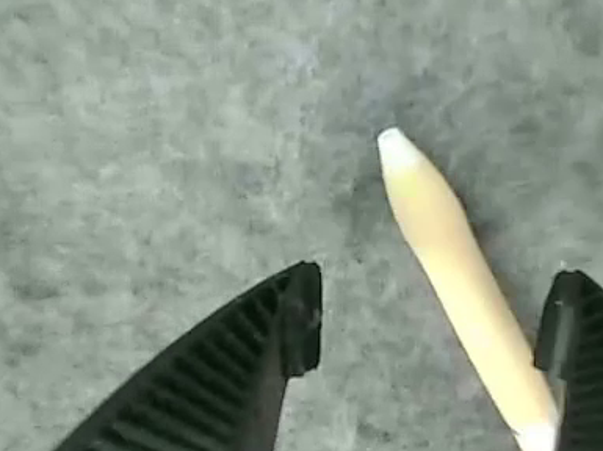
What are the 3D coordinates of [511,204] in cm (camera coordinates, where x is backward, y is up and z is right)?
(-12.7, 0.4, 3.9)

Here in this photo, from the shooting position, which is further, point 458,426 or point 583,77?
point 458,426

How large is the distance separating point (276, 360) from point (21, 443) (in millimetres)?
91

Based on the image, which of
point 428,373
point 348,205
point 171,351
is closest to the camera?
point 171,351

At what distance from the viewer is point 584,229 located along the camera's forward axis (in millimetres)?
128

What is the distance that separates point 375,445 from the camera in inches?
6.51

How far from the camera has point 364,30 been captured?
0.113 metres

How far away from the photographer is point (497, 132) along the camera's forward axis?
0.120 m

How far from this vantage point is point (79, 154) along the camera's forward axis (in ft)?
0.431

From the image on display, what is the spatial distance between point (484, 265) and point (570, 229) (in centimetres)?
1.8

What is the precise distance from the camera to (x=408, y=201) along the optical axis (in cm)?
12.6

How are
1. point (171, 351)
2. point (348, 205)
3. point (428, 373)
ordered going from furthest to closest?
point (428, 373) > point (348, 205) > point (171, 351)

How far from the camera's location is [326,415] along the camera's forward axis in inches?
6.36

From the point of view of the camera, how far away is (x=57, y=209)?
138mm

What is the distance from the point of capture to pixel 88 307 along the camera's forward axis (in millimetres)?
150

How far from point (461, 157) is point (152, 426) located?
6.7 cm

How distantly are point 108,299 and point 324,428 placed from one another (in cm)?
5.6

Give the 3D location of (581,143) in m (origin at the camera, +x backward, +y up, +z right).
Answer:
(-0.119, 0.014, 0.049)

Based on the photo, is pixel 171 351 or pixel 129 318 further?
pixel 129 318

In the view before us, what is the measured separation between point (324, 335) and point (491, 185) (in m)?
0.048

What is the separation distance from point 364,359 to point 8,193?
3.00 inches

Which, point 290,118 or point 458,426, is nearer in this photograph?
point 290,118

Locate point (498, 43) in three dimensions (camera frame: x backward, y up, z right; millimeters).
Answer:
(-112, 30, 32)
